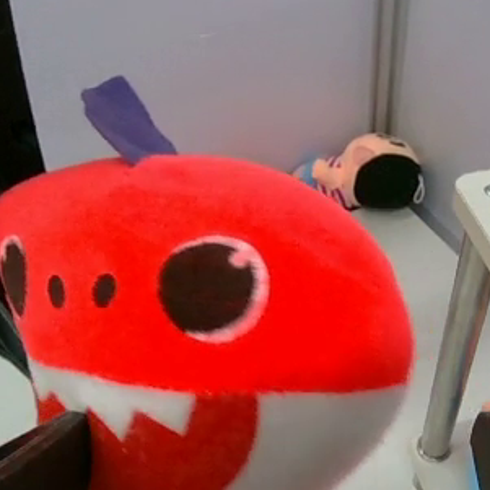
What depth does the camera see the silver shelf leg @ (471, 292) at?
40.6 centimeters
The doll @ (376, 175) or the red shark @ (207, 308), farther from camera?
The doll
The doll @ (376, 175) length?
17.3 centimeters
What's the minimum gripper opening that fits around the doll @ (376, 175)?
9.0 centimeters
